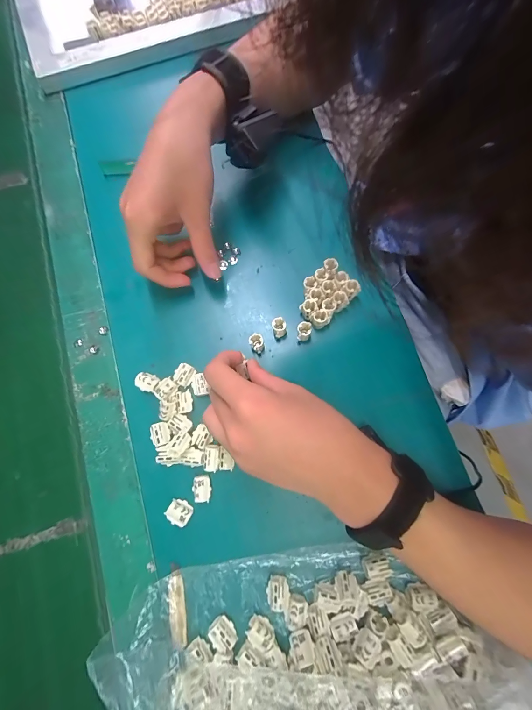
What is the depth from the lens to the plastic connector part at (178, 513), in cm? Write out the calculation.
Edges: (187, 501), (171, 524)
True span across the view ≈ 2.6 cm
Span in the image = √((187 - 171)² + (524 - 501)²) = 28 px
Focal length ≈ 300 px
Distance = focal length × true span / span in the image = 300 × 2.6 / 28 = 27.9 cm
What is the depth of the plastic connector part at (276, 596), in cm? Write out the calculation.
Edges: (275, 575), (281, 613)
True span across the view ≈ 3.3 cm
Span in the image = √((281 - 275)² + (613 - 575)²) = 38 px
Distance = focal length × true span / span in the image = 300 × 3.3 / 38 = 26.1 cm
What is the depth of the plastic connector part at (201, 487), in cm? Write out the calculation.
Edges: (201, 475), (201, 503)
True span across the view ≈ 2.7 cm
Span in the image = 503 - 475 = 28 px
Distance = focal length × true span / span in the image = 300 × 2.7 / 28 = 28.9 cm
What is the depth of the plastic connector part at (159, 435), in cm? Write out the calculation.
Edges: (160, 421), (160, 447)
True span across the view ≈ 2.5 cm
Span in the image = 447 - 421 = 26 px
Distance = focal length × true span / span in the image = 300 × 2.5 / 26 = 28.8 cm
